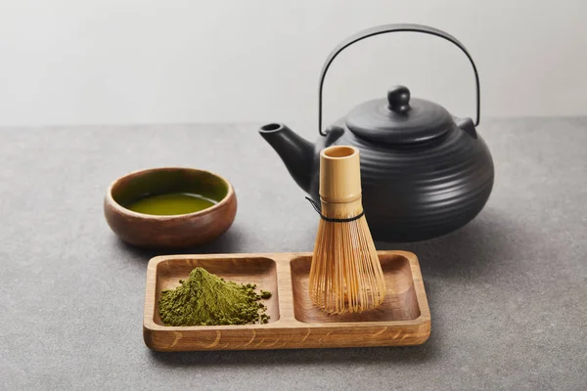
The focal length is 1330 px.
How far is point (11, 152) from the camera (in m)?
1.184
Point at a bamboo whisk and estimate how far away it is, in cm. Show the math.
Pixel: (344, 239)
Endpoints: (338, 146), (348, 310)
Size in pixels = sqrt((348 - 338)^2 + (310 - 146)^2) = 164 px
Real size: about 11.0 cm
Distance from the camera = focal length * real size / size in pixels = 1330 * 11.0 / 164 = 89.2 cm
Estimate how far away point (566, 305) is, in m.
0.929
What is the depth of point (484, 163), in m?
0.992
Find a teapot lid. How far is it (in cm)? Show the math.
Pixel: (399, 118)
Endpoints: (346, 118), (452, 118)
Size in pixels = 452 - 346 = 106 px
Real size: about 7.7 cm
Distance from the camera = focal length * real size / size in pixels = 1330 * 7.7 / 106 = 96.6 cm
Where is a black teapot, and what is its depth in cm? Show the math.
Pixel: (400, 155)
Endpoints: (267, 124), (488, 196)
Size in pixels = sqrt((488 - 267)^2 + (196 - 124)^2) = 232 px
Real size: about 16.9 cm
Distance from the camera = focal length * real size / size in pixels = 1330 * 16.9 / 232 = 96.9 cm
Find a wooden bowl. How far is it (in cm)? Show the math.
Pixel: (169, 223)
Endpoints: (104, 209), (236, 206)
Size in pixels = sqrt((236 - 104)^2 + (209 - 206)^2) = 132 px
Real size: about 9.8 cm
Distance from the camera = focal length * real size / size in pixels = 1330 * 9.8 / 132 = 98.7 cm
